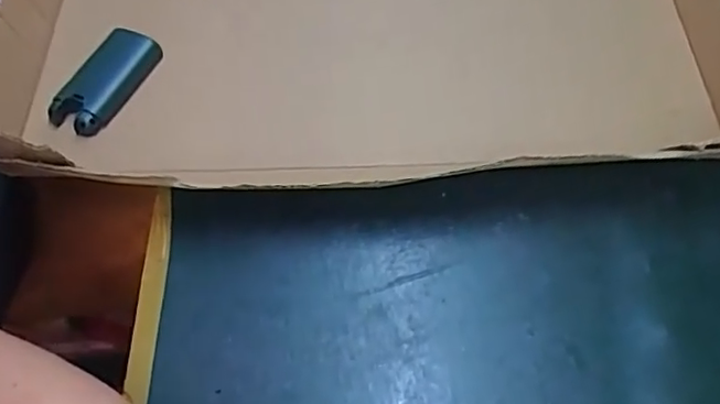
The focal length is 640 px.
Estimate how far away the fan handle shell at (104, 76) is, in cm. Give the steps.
Opposite edges: (140, 32), (56, 128)
Physical span ≈ 9.6 cm
Span in the image = sqrt((140 - 56)^2 + (128 - 32)^2) = 128 px
Depth = focal length * physical span / span in the image = 640 * 9.6 / 128 = 48.0 cm
